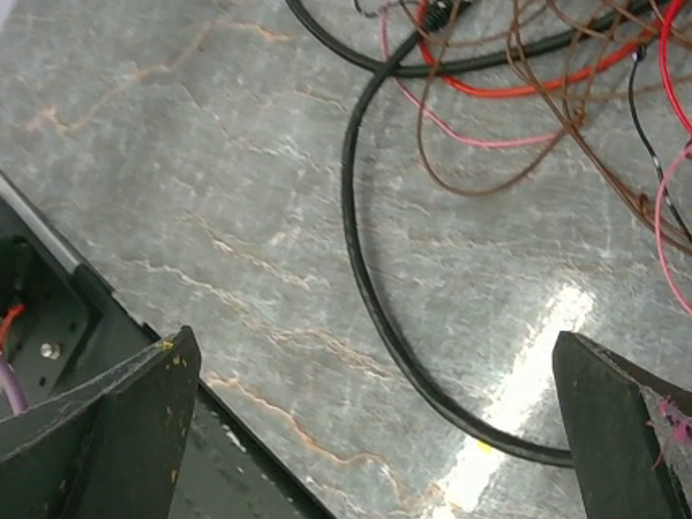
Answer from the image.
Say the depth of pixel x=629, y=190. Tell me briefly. Pixel x=629, y=190 sits 9.2 inches from the camera.
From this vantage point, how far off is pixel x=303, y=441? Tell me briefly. Measured from the camera, pixel x=303, y=441 is 11.5 inches away.
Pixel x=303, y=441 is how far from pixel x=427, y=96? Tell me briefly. distance from pixel x=427, y=96 to pixel x=303, y=441 is roughly 6.7 inches
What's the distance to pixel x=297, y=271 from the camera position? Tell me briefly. From the lens, pixel x=297, y=271 is about 12.5 inches away.
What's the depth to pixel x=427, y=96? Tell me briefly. The camera depth at pixel x=427, y=96 is 11.7 inches.
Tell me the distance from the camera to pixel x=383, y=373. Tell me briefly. The distance between the lens and pixel x=383, y=373 is 10.9 inches.
